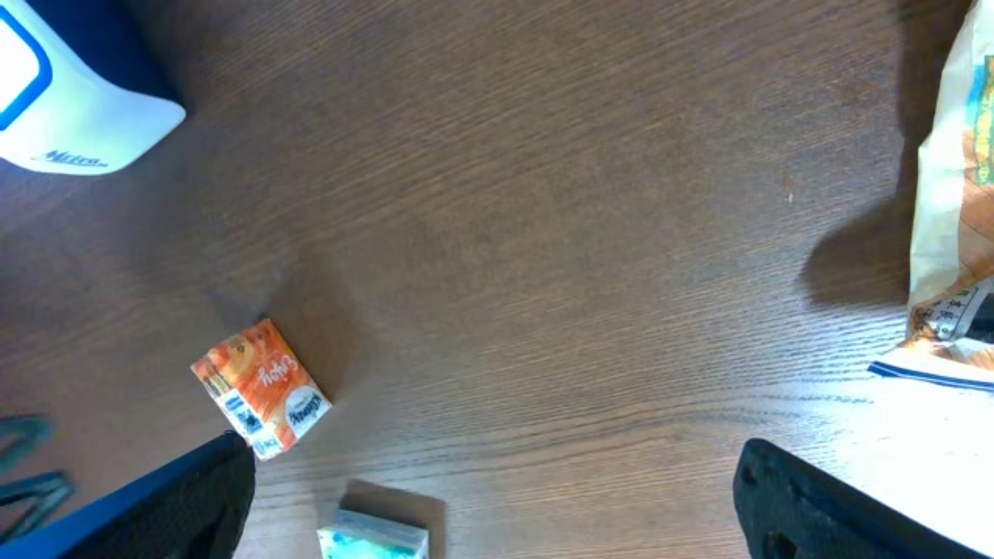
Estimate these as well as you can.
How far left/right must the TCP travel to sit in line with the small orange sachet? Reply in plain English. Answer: The horizontal offset in the image from the tool tip to the small orange sachet is 13.5 cm left.
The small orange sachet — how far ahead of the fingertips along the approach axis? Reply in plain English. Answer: Along the gripper's pointing direction, the small orange sachet lies ahead of the fingertips by 17.2 cm.
